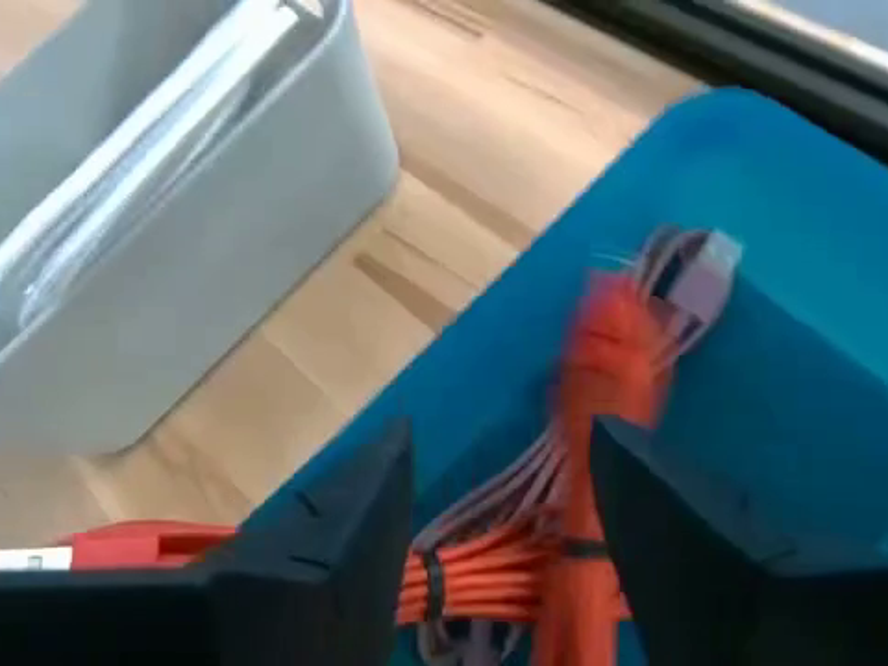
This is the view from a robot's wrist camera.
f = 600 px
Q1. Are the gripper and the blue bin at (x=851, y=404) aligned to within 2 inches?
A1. Nope.

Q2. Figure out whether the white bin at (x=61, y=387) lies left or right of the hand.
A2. Left.

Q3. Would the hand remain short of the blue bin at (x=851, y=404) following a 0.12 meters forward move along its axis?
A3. Nope.

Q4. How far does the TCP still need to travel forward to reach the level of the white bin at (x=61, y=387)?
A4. Around 7.1 centimeters.

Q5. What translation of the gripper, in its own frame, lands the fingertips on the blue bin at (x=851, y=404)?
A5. 10.8 centimeters to the right; 2.6 centimeters down; 6.2 centimeters forward.

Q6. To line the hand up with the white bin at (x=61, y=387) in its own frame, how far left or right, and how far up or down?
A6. 13.2 centimeters to the left; 2.5 centimeters down.

